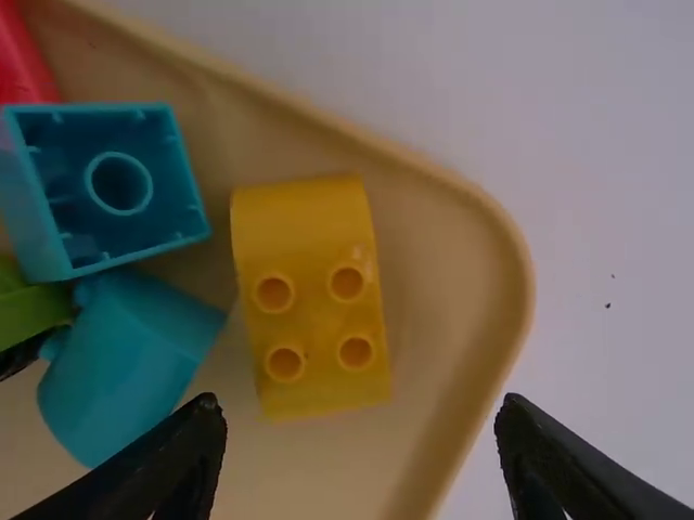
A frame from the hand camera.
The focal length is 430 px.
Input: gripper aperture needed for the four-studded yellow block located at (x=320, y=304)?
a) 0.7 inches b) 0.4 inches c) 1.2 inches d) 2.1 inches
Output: c) 1.2 inches
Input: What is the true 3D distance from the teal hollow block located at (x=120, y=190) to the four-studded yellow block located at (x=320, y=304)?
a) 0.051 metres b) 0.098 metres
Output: a) 0.051 metres
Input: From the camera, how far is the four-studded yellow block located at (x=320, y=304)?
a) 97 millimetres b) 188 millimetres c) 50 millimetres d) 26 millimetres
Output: a) 97 millimetres
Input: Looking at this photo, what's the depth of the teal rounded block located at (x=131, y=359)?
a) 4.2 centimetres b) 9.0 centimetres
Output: b) 9.0 centimetres
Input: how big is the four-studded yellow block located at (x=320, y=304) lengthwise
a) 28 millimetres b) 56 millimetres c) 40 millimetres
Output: b) 56 millimetres
